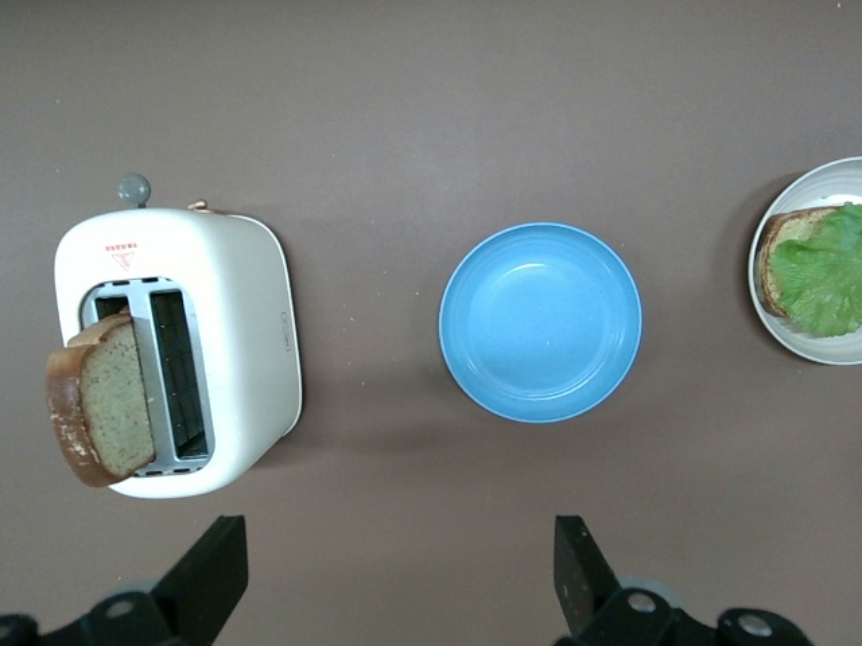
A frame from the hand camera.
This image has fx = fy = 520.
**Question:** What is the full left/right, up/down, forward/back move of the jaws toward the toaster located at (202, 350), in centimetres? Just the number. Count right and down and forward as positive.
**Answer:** (-16.1, -2.7, 22.0)

